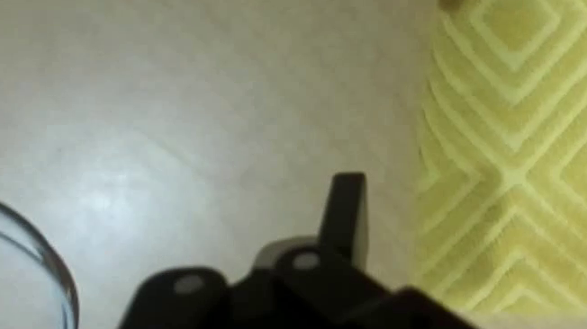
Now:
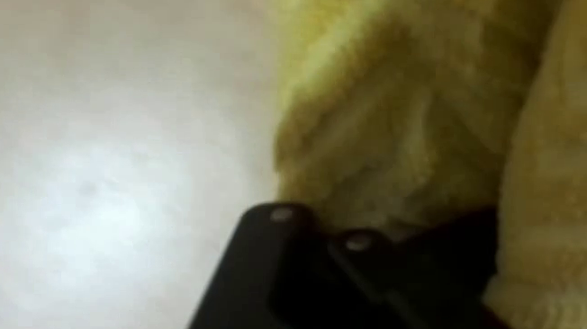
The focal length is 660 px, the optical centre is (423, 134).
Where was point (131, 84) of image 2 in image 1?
[84, 94]
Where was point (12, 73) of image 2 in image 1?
[17, 85]
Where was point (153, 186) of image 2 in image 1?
[97, 152]
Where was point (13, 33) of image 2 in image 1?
[19, 64]
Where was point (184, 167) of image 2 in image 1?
[115, 142]
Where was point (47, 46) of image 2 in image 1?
[37, 71]
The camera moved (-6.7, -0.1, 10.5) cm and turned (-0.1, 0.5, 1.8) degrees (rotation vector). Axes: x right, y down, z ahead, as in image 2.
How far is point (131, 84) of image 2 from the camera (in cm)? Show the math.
In image 1: (84, 94)
Lens distortion: small
With the camera's turn undone = (84, 94) rotated by (0.1, -0.5, -1.8) degrees = (76, 103)
Disparity in x = 76 - 131 = -55 px
Pixels from centre = 76 - 423 = -347 px
Depth = (focal length · move right - pixels from centre · move ahead) / disparity = (660 · (-6.7) - (-347) · 10.5) / (-55) = (-4422 - (-3643.5)) / (-55) = -778.5 / (-55) = 14.2 cm
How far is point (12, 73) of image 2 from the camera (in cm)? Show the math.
In image 1: (17, 85)
Lens distortion: small
With the camera's turn undone = (17, 85) rotated by (0.1, -0.5, -1.8) degrees = (8, 97)
Disparity in y = 97 - 73 = 24 px
Pixels from centre = 97 - 134 = -37 px
Depth = (focal length · move down - pixels from centre · move ahead) / disparity = (660 · (-0.1) - (-37) · 10.5) / 24 = (-66 - (-388.5)) / 24 = 322.5 / 24 = 13.4 cm
